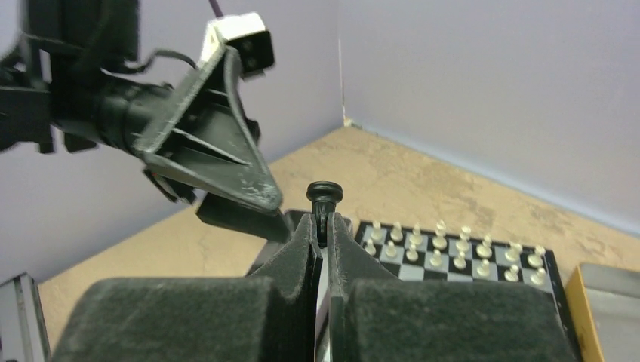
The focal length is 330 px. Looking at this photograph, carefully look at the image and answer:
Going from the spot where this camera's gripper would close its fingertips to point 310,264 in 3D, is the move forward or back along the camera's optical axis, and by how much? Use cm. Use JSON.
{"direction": "back", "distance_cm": 6.1}

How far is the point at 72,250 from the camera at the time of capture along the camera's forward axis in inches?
21.85

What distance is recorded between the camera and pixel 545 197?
1.907 ft

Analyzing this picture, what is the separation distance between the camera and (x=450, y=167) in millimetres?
670

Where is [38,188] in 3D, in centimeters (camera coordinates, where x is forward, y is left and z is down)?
(49.1, 43.5, 0.4)

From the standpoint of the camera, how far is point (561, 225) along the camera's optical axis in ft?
1.702

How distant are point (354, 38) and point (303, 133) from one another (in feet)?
0.824

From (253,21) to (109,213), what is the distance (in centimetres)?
47.8

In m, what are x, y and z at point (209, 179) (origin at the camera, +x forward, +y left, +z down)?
(0.198, 0.070, -0.004)

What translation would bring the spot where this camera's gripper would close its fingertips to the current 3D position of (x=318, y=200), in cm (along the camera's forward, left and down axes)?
(0.2, 0.2, -0.9)

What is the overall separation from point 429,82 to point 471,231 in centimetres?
31.2

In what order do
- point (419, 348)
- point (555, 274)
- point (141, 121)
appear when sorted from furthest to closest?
1. point (555, 274)
2. point (141, 121)
3. point (419, 348)

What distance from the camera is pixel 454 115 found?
0.651 meters

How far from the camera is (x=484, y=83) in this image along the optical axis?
577 millimetres

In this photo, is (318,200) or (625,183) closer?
(318,200)

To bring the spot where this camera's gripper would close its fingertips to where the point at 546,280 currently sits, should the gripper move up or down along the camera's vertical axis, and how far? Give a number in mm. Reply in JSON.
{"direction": "down", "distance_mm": 107}

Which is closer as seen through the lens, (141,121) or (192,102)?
(192,102)

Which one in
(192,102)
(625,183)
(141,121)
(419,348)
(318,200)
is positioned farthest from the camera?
(625,183)

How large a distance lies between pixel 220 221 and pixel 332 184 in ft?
0.415

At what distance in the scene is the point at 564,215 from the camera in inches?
21.09

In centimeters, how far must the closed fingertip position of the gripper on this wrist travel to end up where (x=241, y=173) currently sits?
7.6

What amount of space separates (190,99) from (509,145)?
0.573 m

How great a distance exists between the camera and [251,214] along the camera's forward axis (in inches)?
9.79

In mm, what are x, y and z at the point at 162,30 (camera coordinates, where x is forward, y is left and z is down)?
(520, 262, -250)

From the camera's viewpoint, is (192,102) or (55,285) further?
(55,285)

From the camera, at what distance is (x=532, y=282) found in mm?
420

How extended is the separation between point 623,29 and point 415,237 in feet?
1.247
